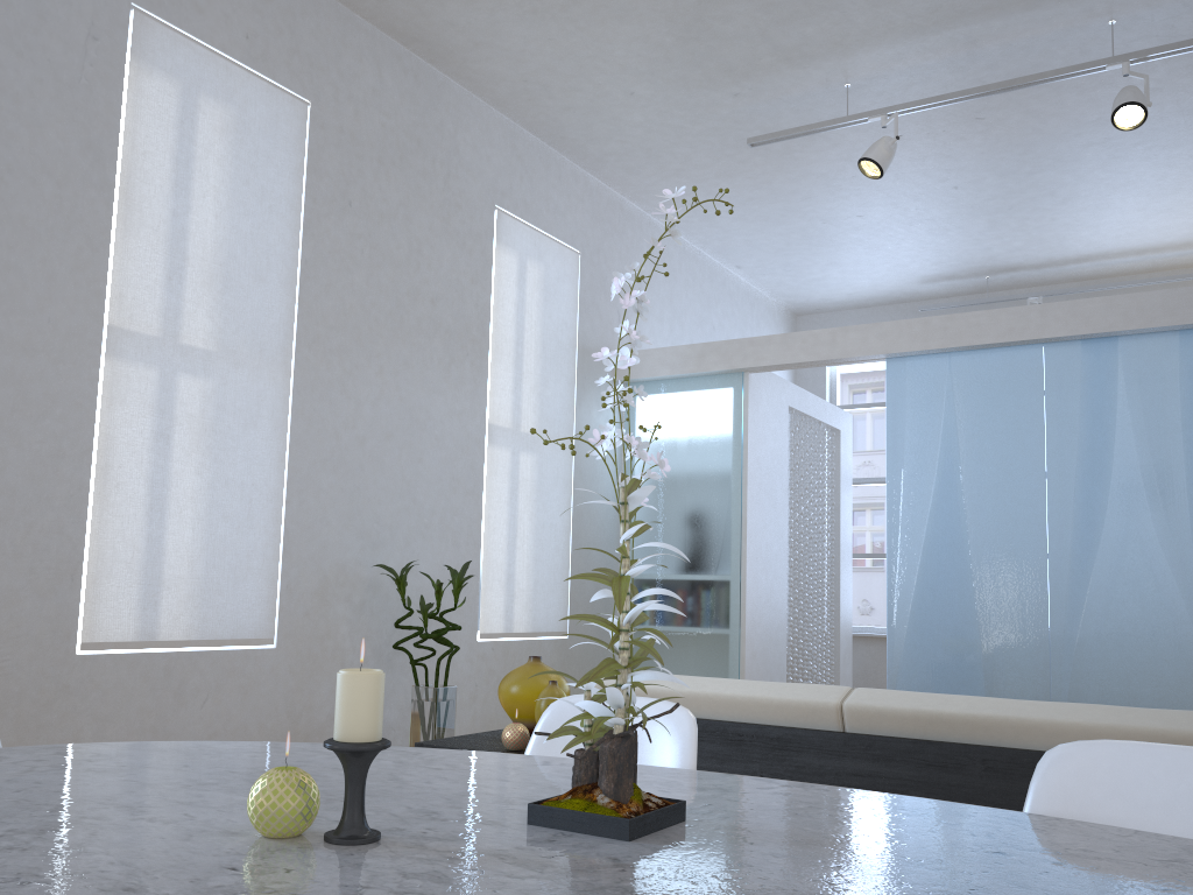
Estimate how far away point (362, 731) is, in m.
0.890
